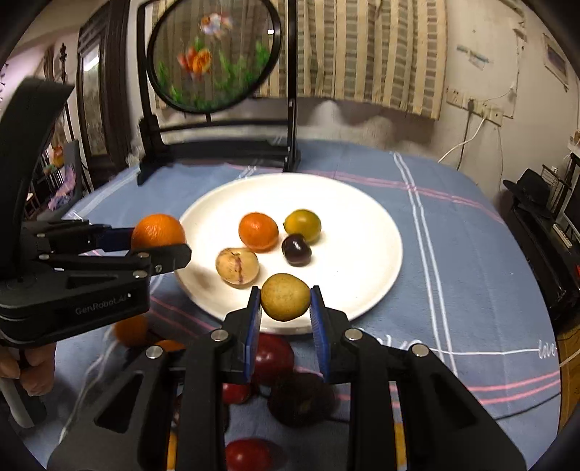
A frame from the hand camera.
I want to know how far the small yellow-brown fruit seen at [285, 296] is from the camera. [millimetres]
Estimated at 109 mm.

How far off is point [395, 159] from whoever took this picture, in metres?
Approximately 0.443 m.

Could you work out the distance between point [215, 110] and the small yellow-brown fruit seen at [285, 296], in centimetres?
It comes to 40.5 cm.

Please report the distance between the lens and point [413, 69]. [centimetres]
57.6 cm from the camera.

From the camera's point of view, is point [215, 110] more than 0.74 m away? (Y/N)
N

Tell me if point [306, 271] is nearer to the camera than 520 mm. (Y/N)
Y

